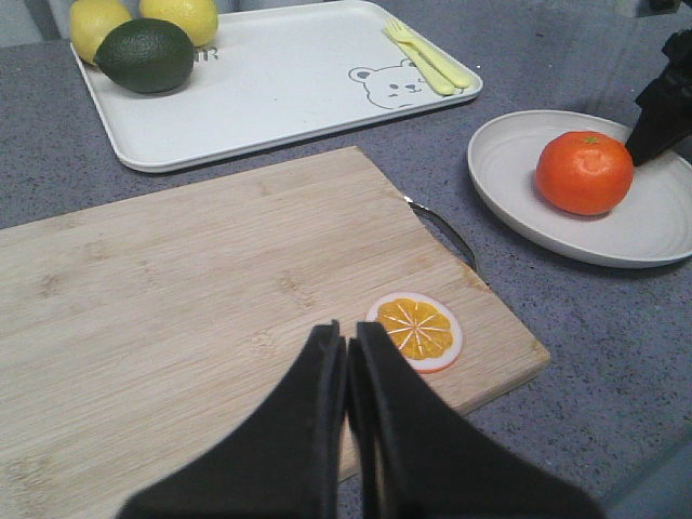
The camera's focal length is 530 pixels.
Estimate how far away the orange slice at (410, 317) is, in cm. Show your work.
True size ~ 5.8 cm
Edge pixels: (388, 294), (452, 361)
Apparent size = sqrt((452 - 388)**2 + (361 - 294)**2) = 93 px
Distance = focal length * true size / apparent size = 530 * 5.8 / 93 = 33.1 cm
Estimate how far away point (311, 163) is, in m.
0.43
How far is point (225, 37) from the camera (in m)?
0.62
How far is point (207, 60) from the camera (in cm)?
57.6
